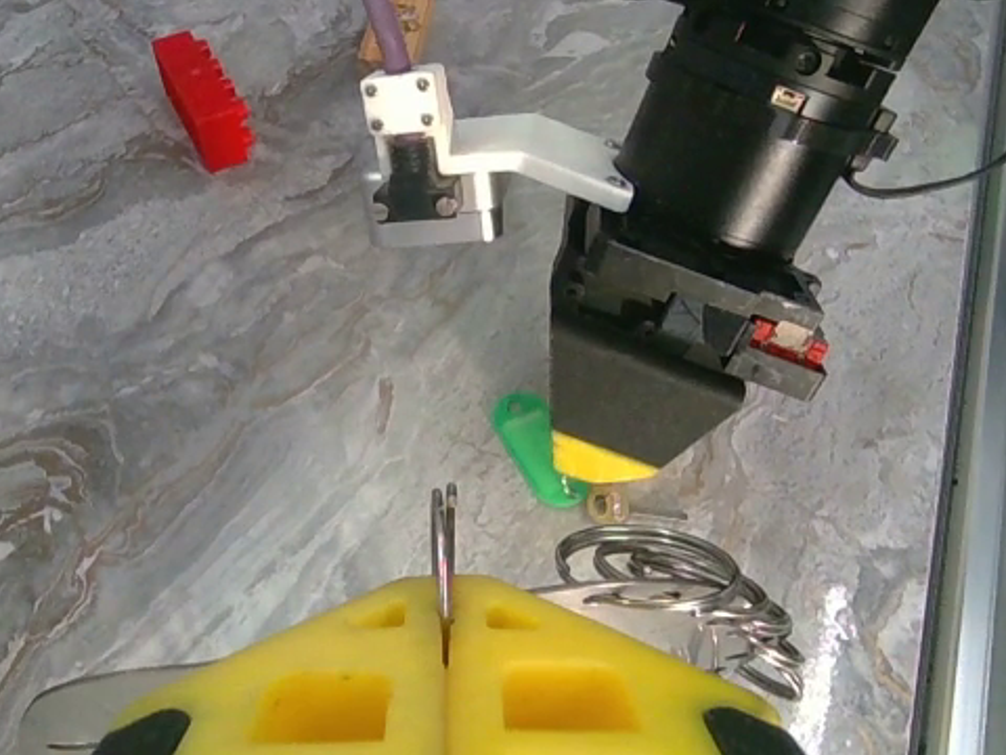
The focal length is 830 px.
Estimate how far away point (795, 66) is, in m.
0.189
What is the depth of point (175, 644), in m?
0.259
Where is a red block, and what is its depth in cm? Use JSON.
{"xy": [206, 103], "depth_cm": 35.9}
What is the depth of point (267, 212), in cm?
36.3
